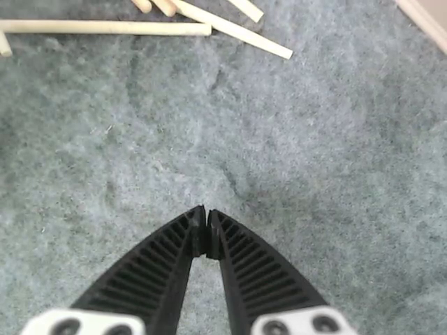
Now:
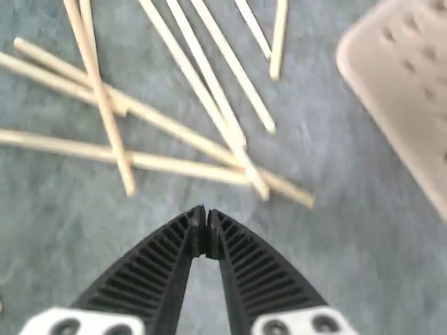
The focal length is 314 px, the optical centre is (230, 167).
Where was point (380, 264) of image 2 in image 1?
[386, 128]
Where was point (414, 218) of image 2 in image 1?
[417, 67]
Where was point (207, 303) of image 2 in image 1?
[181, 201]
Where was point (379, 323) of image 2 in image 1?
[397, 202]
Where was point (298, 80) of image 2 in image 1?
out of view
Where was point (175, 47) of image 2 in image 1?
out of view
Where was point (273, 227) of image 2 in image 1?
[248, 99]
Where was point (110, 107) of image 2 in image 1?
out of view
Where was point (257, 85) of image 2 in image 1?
out of view
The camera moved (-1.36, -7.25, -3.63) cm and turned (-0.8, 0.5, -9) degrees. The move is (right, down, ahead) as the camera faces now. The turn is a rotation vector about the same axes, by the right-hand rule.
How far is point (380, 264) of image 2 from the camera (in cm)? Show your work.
Same point in image 1: (386, 128)
Lens distortion: small
Without the rotation = (386, 128) rotated by (0.8, -0.5, 9) degrees = (387, 148)
Parallax in y = 148 − 264 = -116 px
Pixels from centre = 148 − 167 = -19 px
Depth = (focal length × move down − pixels from centre × move ahead) ÷ parallax = (314 × (-7.25) − (-19) × (-3.63)) ÷ (-116) = (-2276.5 − 68.97) ÷ (-116) = -2345.47 ÷ (-116) = 20.2 cm
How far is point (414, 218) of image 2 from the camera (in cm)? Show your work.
Same point in image 1: (417, 67)
Lens distortion: small
Without the rotation = (417, 67) rotated by (0.8, -0.5, 9) degrees = (428, 93)
Parallax in y = 93 − 218 = -125 px
Pixels from centre = 93 − 167 = -74 px
Depth = (focal length × move down − pixels from centre × move ahead) ÷ parallax = (314 × (-7.25) − (-74) × (-3.63)) ÷ (-125) = (-2276.5 − 268.62) ÷ (-125) = -2545.12 ÷ (-125) = 20.4 cm
